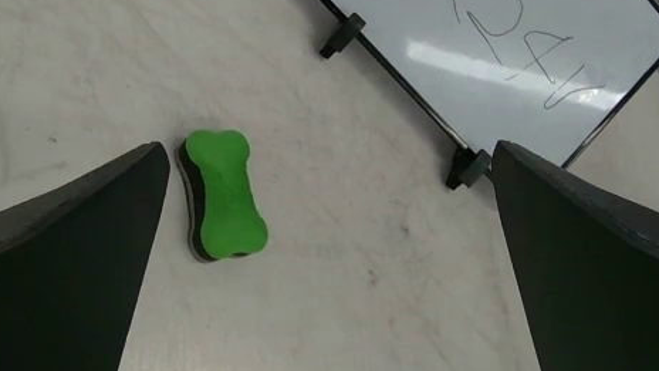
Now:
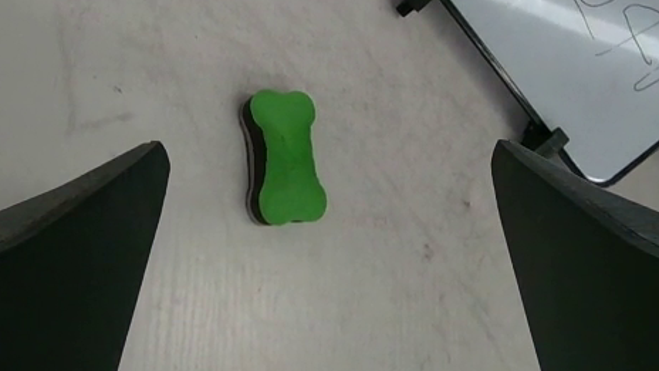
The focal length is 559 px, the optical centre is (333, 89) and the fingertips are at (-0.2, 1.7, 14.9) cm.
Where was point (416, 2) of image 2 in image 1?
[337, 43]
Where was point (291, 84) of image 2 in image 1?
[225, 126]
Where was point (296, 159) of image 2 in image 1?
[234, 194]
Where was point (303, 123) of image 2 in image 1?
[238, 159]
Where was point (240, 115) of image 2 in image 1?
[177, 157]
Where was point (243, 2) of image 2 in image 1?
[172, 52]
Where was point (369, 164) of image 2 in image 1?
[307, 197]
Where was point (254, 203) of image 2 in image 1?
[197, 240]
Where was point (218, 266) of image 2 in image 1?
[164, 307]
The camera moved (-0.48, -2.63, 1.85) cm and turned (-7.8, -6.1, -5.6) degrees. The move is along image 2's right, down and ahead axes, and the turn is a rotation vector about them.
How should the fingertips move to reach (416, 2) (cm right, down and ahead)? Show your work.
In image 1: (337, 43)
Lens distortion: small
With the camera's turn undone = (337, 43) rotated by (7.8, 6.1, 5.6) degrees = (406, -32)
Parallax in y = -32 − 2 = -34 px
Pixels from centre = -32 − 89 = -121 px
Depth = (focal length × move down − pixels from centre × move ahead) / parallax = (559 × (-2.63) − (-121) × 1.85) / (-34) = (-1470.17 − (-223.85)) / (-34) = -1246.32 / (-34) = 36.7 cm
Right of the camera = (x − centre x) × depth / focal length = (416 − 333) × 36.7 / 559 = 5.4 cm
Down from the camera = (y − centre y) × depth / focal length = (2 − 89) × 36.7 / 559 = -5.7 cm
From the fingertips = (right, down, depth) − fingertips = (5.4, -5.7, 36.7) − (-0.2, 1.7, 14.9) = (5.6, -7.4, 21.8) cm
Would closing now pinch that exact spot? no
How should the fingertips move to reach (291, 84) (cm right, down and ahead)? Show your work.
In image 1: (225, 126)
Lens distortion: small
With the camera's turn undone = (225, 126) rotated by (7.8, 6.1, 5.6) degrees = (286, 42)
Parallax in y = 42 − 84 = -42 px
Pixels from centre = 42 − 89 = -47 px
Depth = (focal length × move down − pixels from centre × move ahead) / parallax = (559 × (-2.63) − (-47) × 1.85) / (-42) = (-1470.17 − (-86.95)) / (-42) = -1383.22 / (-42) = 32.9 cm
Right of the camera = (x − centre x) × depth / focal length = (291 − 333) × 32.9 / 559 = -2.5 cm
Down from the camera = (y − centre y) × depth / focal length = (84 − 89) × 32.9 / 559 = -0.3 cm
From the fingertips = (right, down, depth) − fingertips = (-2.5, -0.3, 32.9) − (-0.2, 1.7, 14.9) = (-2.3, -2.0, 18.0) cm
Would closing now pinch that exact spot? no
